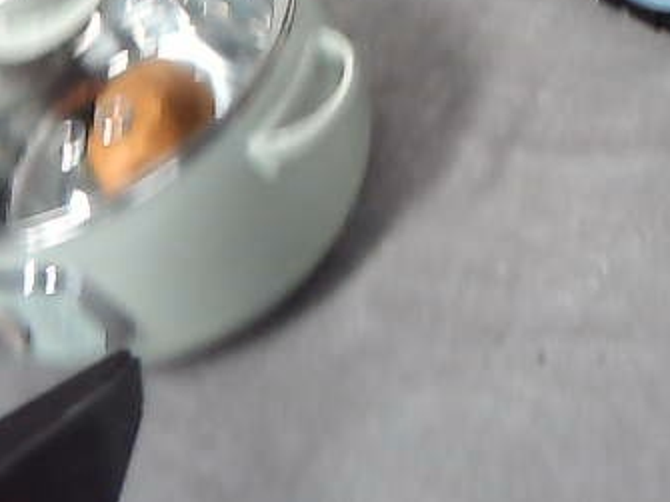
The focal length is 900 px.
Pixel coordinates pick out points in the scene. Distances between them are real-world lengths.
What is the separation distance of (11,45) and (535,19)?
1.016 feet

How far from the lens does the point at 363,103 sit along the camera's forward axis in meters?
0.512

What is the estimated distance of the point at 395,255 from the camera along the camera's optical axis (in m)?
0.502

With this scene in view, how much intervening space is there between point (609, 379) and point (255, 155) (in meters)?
0.194

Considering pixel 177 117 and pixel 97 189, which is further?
pixel 97 189

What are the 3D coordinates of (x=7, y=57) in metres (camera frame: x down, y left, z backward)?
(-0.093, 0.155, -0.443)

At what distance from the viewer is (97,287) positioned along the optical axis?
433 mm

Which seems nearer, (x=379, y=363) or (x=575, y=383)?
(x=575, y=383)

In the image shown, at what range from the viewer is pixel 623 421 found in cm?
40.7

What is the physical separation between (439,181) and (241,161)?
143mm

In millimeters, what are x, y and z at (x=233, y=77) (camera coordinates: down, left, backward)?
(-109, 64, -569)

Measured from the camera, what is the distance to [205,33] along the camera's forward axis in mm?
567

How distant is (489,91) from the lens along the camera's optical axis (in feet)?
1.781

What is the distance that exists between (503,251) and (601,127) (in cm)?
9.6

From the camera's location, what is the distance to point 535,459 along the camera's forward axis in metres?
0.411

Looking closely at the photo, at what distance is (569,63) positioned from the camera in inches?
20.94

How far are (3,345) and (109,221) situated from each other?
0.102m

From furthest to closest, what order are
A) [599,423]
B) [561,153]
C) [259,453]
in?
[561,153] > [259,453] > [599,423]

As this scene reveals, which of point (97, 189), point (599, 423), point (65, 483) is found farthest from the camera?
point (97, 189)

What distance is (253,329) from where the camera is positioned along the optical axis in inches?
20.06

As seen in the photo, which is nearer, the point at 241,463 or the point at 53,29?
the point at 53,29

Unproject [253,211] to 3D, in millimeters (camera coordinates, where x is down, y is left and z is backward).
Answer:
(-19, 39, -438)

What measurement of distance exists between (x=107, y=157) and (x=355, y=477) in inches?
8.08
